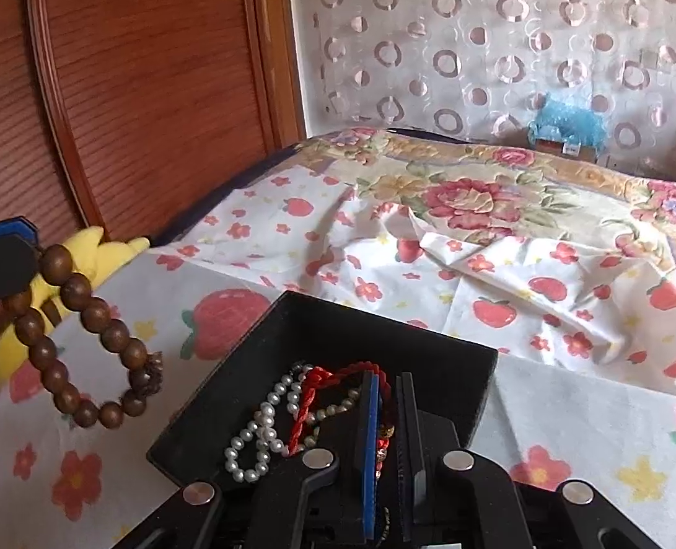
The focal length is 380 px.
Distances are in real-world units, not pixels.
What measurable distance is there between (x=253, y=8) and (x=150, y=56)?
1.388ft

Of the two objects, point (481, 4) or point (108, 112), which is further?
point (481, 4)

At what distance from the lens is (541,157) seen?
1.078 m

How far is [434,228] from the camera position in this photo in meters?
0.842

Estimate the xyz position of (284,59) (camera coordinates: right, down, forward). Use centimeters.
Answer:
(-34.2, -124.1, 194.9)

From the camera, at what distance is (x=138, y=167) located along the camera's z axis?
86.1cm

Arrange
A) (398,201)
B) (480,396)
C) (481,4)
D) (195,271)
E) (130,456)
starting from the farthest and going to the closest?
1. (481,4)
2. (398,201)
3. (195,271)
4. (130,456)
5. (480,396)

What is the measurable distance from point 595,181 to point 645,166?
85.8 centimetres

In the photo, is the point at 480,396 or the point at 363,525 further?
the point at 480,396

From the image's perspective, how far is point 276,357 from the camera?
0.736 ft

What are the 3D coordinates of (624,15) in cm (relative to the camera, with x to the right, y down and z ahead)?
(122.2, -120.6, 104.4)

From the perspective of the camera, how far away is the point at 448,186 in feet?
3.367

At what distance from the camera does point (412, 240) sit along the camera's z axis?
0.800 metres

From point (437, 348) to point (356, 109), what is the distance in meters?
2.125

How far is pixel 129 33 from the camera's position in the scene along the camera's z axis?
697 millimetres

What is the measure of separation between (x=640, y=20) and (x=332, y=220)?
168.3cm

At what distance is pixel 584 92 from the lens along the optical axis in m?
1.400

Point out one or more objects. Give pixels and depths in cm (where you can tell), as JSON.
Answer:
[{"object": "black tray", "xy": [438, 361], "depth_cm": 18.4}, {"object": "bed", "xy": [636, 467], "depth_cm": 14.5}, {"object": "brown bead bracelet", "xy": [84, 334]}, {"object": "pearl string", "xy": [259, 433]}]
